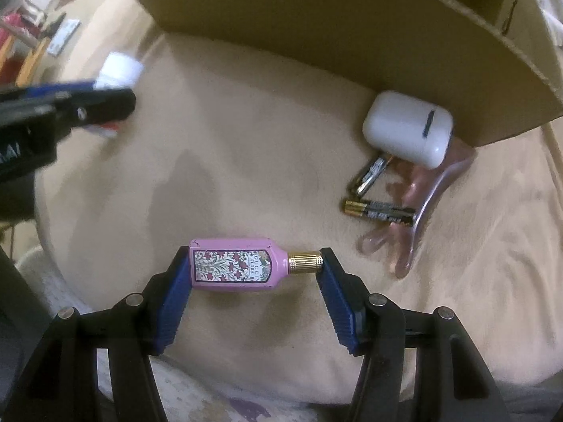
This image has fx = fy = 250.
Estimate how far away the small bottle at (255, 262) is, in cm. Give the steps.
Physical span ~ 2.3 cm
Endpoints: (255, 238), (256, 290)
Span in pixels = sqrt((256 - 255)**2 + (290 - 238)**2) = 52 px
Distance = focal length * physical span / span in pixels = 250 * 2.3 / 52 = 11.1 cm
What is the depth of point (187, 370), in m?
0.143
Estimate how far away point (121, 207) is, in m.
0.164
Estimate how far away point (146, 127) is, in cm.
16.5
